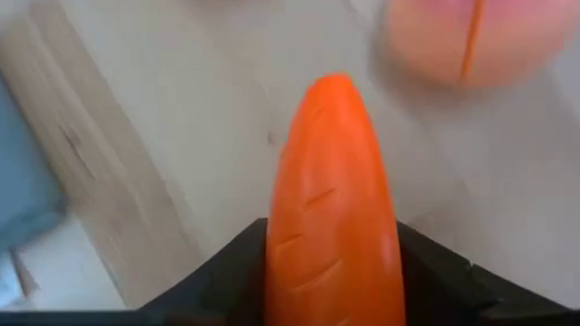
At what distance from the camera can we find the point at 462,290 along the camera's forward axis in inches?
2.46

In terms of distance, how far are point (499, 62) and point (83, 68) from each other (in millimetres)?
147

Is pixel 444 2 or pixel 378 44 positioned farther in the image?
pixel 378 44

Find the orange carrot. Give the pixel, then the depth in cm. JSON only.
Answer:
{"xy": [330, 222], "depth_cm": 7.4}

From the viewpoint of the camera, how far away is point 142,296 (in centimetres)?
14.7

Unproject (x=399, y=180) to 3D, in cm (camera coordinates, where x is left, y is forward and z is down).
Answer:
(-3.9, 13.4, 0.6)

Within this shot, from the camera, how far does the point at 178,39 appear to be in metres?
0.144

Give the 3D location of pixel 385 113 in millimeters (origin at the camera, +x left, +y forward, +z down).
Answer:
(-34, 134, -18)

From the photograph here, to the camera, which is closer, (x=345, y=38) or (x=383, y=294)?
(x=383, y=294)

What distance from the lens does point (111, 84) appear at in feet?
0.485

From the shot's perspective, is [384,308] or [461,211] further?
[461,211]

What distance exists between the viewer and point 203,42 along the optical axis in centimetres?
14.3

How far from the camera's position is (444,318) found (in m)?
0.066

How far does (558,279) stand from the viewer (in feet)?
0.416

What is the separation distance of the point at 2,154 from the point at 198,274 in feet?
0.390

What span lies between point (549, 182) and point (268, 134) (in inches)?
3.90

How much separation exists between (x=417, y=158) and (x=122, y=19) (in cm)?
12.5

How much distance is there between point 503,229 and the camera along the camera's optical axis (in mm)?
129
